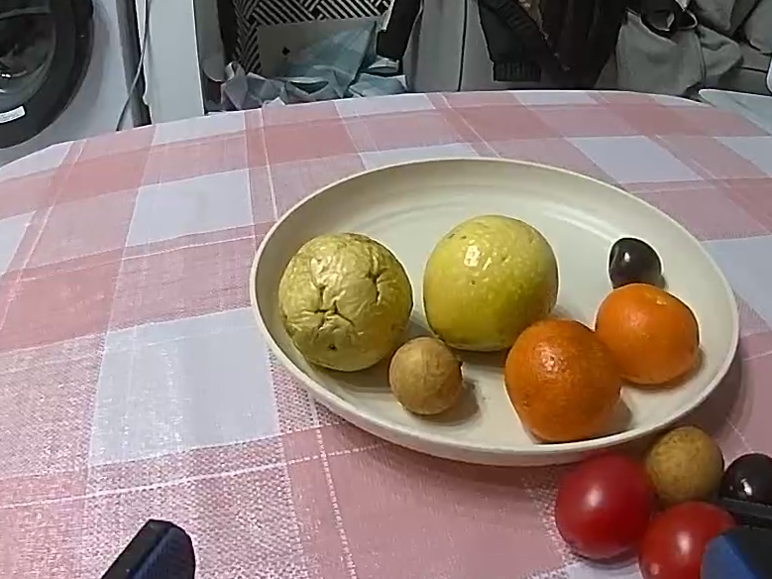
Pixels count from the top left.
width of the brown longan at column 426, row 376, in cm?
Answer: approximately 3 cm
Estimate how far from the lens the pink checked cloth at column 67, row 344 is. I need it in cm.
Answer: approximately 23 cm
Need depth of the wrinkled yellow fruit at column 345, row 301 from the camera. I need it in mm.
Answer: approximately 195 mm
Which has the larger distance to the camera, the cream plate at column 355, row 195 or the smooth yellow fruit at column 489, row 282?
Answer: the cream plate
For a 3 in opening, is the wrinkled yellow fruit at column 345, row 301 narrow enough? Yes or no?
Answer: yes
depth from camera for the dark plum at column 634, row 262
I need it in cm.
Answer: approximately 26 cm
